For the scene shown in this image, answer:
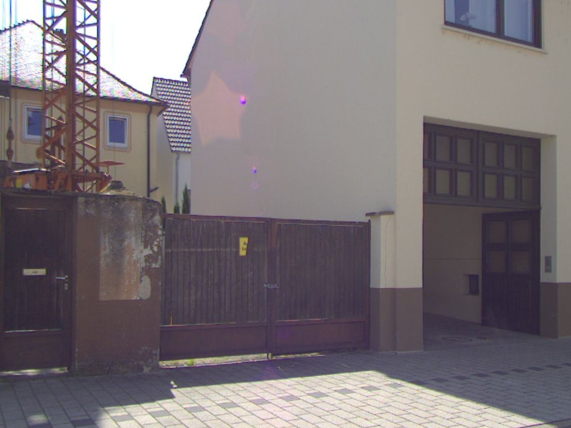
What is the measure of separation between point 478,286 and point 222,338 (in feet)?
21.9

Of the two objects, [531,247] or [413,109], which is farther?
[531,247]

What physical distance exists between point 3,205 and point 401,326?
19.5 ft

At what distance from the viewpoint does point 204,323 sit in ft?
26.3

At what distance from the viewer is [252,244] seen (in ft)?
27.6

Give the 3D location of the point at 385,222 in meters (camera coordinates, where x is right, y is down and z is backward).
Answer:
(1.56, 0.13, -9.26)

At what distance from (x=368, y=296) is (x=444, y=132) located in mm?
3191

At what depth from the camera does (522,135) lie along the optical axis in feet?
37.4

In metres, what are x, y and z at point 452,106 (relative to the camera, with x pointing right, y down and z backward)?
(2.77, -1.71, -9.95)

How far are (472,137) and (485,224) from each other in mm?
2653

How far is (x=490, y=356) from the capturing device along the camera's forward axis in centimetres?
854

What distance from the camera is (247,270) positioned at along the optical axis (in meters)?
8.41

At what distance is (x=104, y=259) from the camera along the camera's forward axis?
279 inches

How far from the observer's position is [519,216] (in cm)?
1204

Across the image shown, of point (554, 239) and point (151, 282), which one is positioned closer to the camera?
point (151, 282)

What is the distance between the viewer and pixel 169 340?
7.83m

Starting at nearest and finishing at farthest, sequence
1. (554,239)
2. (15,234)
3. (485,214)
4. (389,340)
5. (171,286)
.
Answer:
(15,234) < (171,286) < (389,340) < (554,239) < (485,214)

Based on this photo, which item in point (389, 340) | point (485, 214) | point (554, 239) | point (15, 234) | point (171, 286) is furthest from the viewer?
point (485, 214)

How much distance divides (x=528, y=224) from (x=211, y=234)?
22.0 ft

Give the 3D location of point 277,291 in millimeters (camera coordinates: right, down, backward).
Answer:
(-121, 1092, -8568)

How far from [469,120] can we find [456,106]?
0.40 metres

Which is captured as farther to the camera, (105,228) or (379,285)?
(379,285)

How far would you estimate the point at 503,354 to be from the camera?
8728mm
